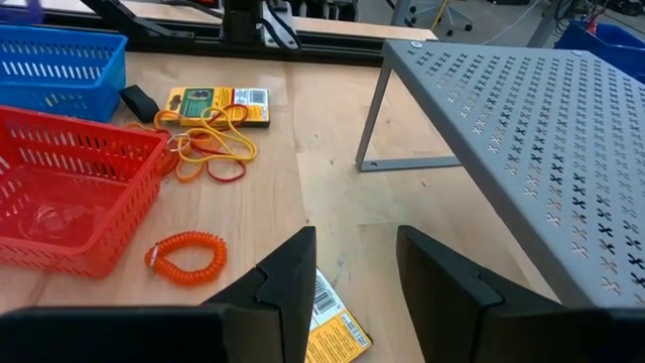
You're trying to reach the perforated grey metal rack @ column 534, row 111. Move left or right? right
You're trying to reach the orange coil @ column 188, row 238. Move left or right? left
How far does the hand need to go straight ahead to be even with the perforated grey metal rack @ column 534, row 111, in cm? 12.3 cm
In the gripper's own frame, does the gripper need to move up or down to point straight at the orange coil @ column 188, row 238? down
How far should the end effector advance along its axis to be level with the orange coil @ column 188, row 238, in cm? 13.2 cm
